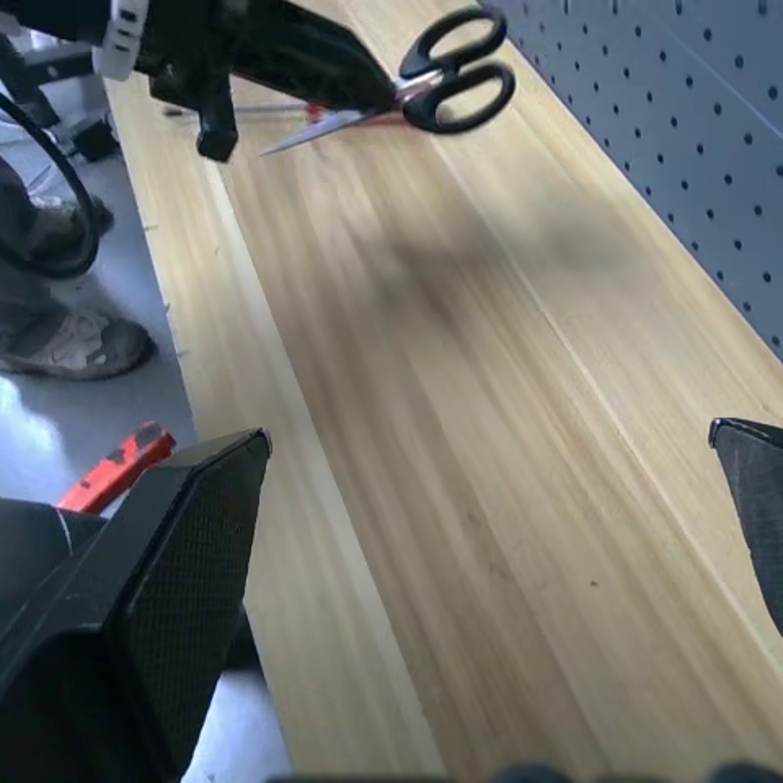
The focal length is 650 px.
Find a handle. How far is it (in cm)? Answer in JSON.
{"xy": [418, 110], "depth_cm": 29.6}
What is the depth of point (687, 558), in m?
0.283
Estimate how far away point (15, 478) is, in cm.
93.8
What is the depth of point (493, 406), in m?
0.318
